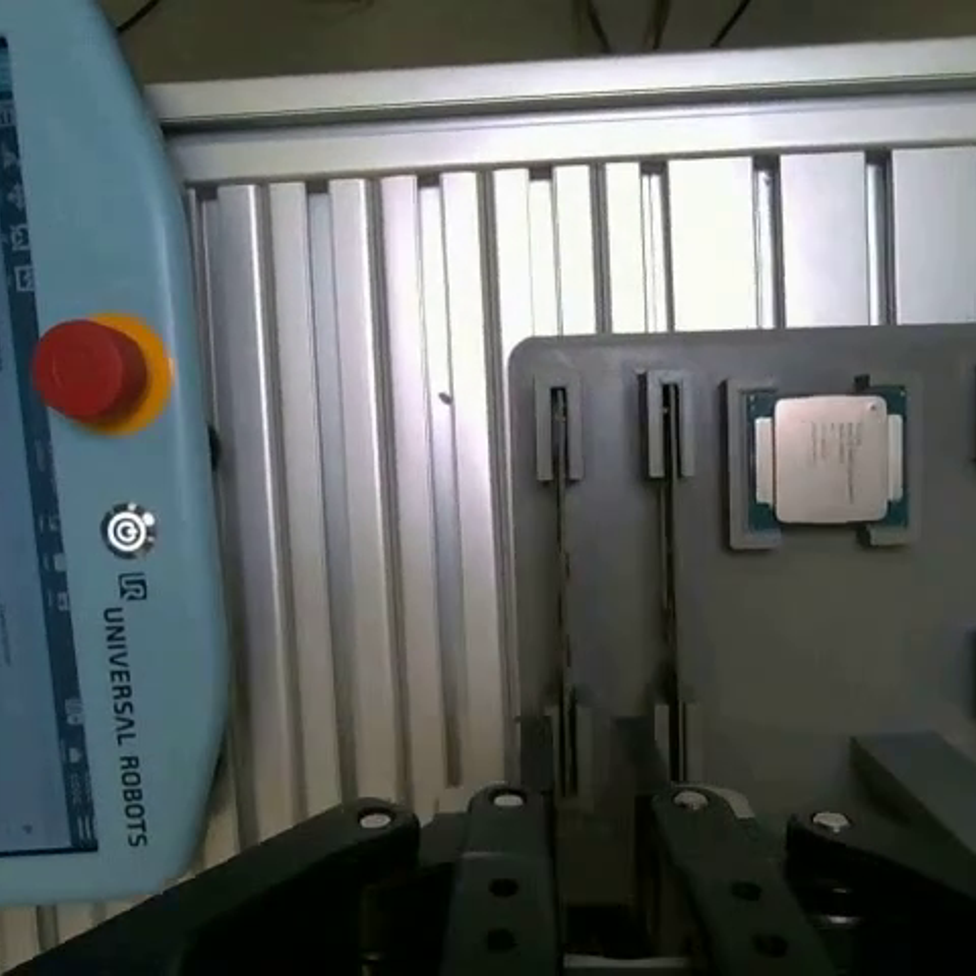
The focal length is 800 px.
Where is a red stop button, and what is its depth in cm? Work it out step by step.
Location: (88, 367)
Edge pixels: (89, 320), (89, 421)
Span in pixels = 421 − 320 = 101 px
Actual span ≈ 2.9 cm
Distance = focal length × actual span / span in pixels = 800 × 2.9 / 101 = 23.0 cm
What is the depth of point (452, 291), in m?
0.290
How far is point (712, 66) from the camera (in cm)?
28.0
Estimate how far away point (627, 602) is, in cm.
28.3
